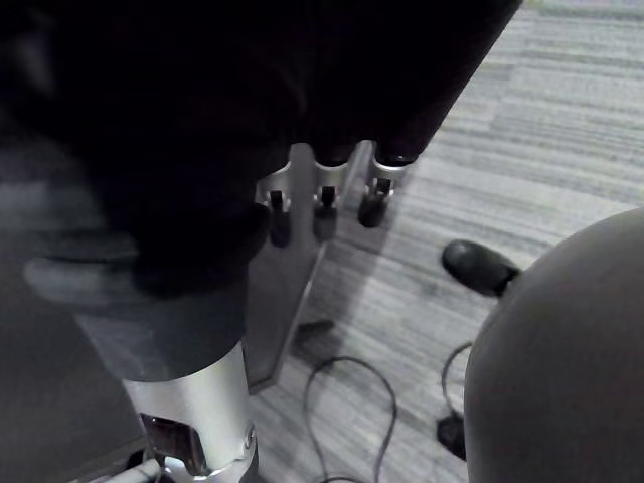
For this image, determine the depth of the spot at pixel (345, 261). Measure in millimetres. Leave out the unit. Answer: 632
For the spot at pixel (436, 243) and the spot at pixel (63, 454), which is farther from the camera? Answer: spot at pixel (436, 243)
Estimate how far from the lens the spot at pixel (397, 293) is. Measure in millimetres. Leave out the unit. Answer: 584
Estimate how far from the lens the spot at pixel (532, 139) is. Measure in millimetres. Leave out the unit. Answer: 488
So how far away from us is the spot at pixel (510, 254) in this picture? Measure in millimetres. Leave out the unit. Answer: 504
Using depth, how far is the spot at pixel (595, 435) from the spot at pixel (345, 261)? Measure in millimetres. Leave out the unit. Answer: 566
